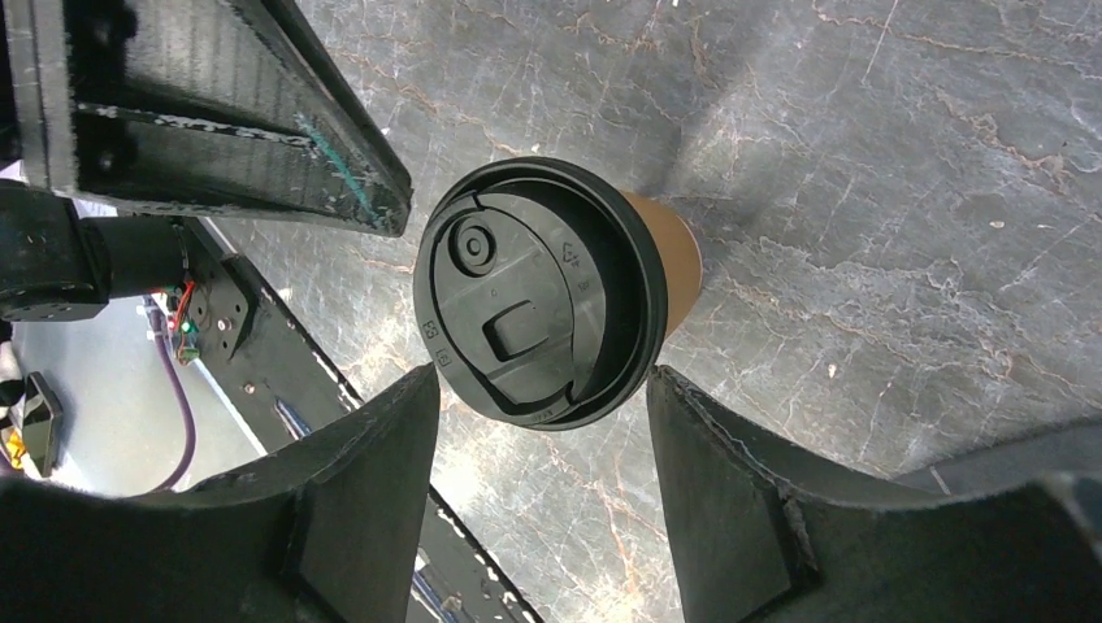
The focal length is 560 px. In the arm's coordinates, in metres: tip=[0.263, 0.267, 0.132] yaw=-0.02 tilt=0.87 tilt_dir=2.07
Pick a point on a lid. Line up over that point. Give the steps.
Lid: at (537, 278)
Spot straight below the gripper: (568, 364)
Gap right in the picture ≈ -0.009 m
Gap up in the picture ≈ 0.024 m
Picture right, in the arm's axes = (cos(yaw), sin(yaw)) = (cos(-0.02), sin(-0.02)) = (1.000, -0.020)
Picture up, in the arm's axes = (-sin(yaw), cos(yaw)) = (0.020, 1.000)
Move = gap right · picture right + gap up · picture up = -0.009 · (1.000, -0.020) + 0.024 · (0.020, 1.000) = (-0.009, 0.024) m
New position = tip + move = (0.263, 0.267) + (-0.009, 0.024) = (0.254, 0.291) m
Distance to move = √((-0.009)² + 0.024²) = 0.026 m
Already lined up (within 0.02 m)? 0.026 ≥ 0.02, so no
